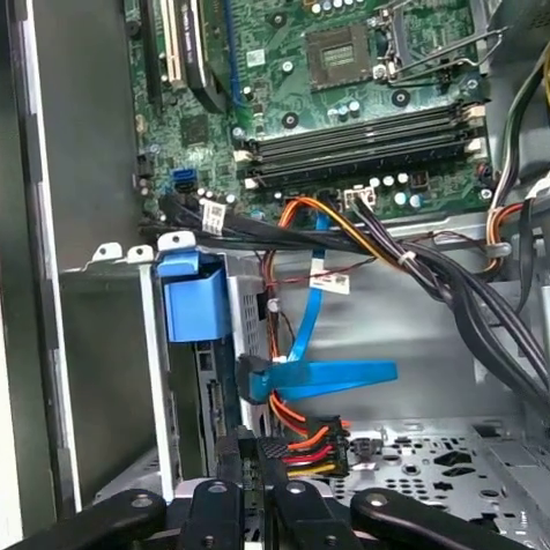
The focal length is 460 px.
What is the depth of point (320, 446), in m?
0.193
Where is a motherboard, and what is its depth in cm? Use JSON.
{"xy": [272, 103], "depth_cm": 33.3}
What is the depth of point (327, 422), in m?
0.197
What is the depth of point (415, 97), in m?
0.306
